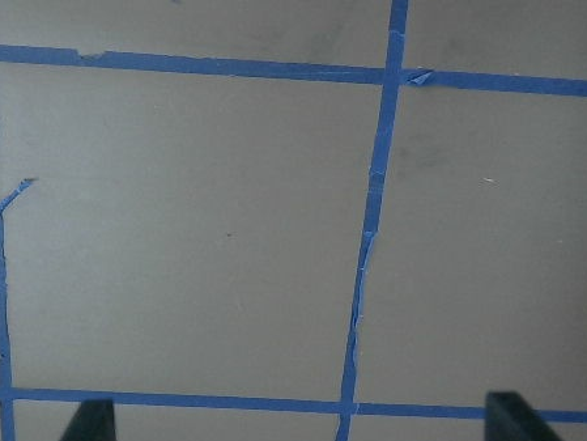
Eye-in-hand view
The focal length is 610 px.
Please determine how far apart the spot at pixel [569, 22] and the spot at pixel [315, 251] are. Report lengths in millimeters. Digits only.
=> 205
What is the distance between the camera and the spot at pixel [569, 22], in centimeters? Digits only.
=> 36.5
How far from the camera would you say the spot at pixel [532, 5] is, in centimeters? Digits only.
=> 35.9
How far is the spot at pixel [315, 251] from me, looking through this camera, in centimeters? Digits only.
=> 40.2
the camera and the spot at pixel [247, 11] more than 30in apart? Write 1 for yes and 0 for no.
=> 0
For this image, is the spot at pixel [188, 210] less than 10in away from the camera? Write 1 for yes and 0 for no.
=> 0
